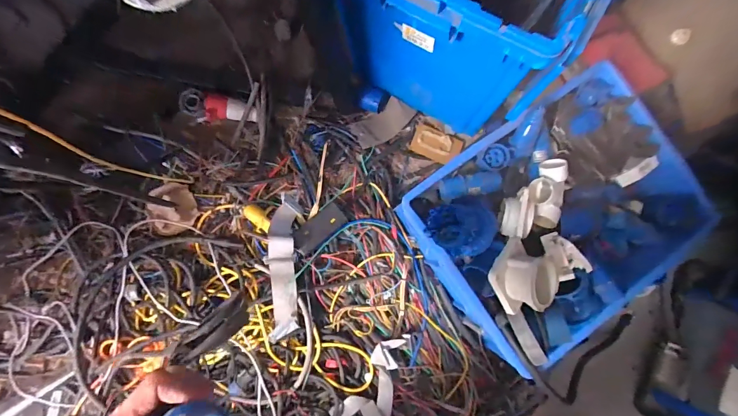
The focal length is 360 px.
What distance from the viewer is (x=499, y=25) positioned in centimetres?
46.4

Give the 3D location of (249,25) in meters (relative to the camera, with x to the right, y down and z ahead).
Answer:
(-0.322, -0.489, 0.973)

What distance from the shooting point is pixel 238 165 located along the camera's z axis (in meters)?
0.834

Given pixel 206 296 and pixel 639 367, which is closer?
pixel 206 296

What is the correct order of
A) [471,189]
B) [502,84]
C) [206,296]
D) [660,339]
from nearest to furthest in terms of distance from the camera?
1. [502,84]
2. [471,189]
3. [206,296]
4. [660,339]

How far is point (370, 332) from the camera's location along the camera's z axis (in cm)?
81.5

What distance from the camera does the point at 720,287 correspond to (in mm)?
746

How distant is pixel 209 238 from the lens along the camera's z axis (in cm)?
81.0

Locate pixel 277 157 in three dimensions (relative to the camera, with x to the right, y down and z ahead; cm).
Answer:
(-21.6, -11.9, 85.3)

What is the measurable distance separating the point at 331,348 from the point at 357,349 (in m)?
0.060

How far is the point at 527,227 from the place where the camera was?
2.183 feet

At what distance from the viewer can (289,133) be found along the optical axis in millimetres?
860

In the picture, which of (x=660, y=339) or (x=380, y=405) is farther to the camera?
(x=660, y=339)

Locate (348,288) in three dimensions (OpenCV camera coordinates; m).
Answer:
(-0.046, 0.187, 0.840)

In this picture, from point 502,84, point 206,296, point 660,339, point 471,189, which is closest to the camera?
point 502,84

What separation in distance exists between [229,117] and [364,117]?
32.5 cm

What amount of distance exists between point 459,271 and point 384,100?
0.445m

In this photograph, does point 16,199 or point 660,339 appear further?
point 660,339

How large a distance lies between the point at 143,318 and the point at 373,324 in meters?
0.507

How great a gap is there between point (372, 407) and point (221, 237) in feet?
1.648

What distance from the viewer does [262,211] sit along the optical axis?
2.555 feet

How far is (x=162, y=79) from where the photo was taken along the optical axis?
89.1 centimetres

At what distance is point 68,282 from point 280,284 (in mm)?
495
